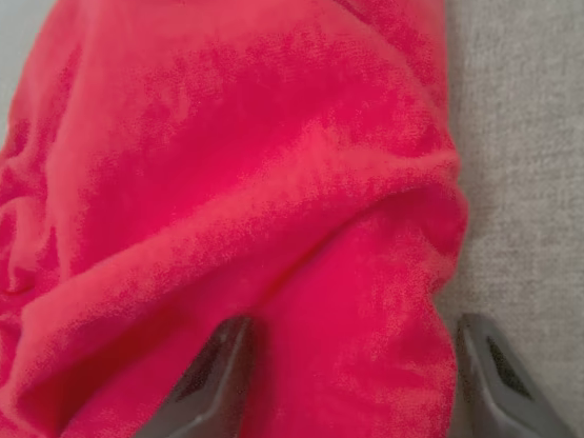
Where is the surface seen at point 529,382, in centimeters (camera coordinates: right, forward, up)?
(3.9, 7.9, -2.7)

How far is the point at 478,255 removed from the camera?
0.316 feet

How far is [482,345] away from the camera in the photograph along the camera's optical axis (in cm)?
8.6

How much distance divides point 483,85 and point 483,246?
1.47 inches

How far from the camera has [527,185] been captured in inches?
3.79

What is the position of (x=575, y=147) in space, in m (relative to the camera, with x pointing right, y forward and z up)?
(0.054, 0.094, 0.014)

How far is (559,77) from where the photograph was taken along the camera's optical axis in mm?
102

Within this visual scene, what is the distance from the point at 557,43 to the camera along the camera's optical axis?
4.13 inches

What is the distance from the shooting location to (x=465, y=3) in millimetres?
123

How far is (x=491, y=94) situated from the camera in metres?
0.11

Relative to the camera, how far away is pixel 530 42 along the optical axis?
0.356 ft

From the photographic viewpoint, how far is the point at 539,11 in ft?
0.36

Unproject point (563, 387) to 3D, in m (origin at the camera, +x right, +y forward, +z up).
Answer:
(0.046, 0.080, -0.028)
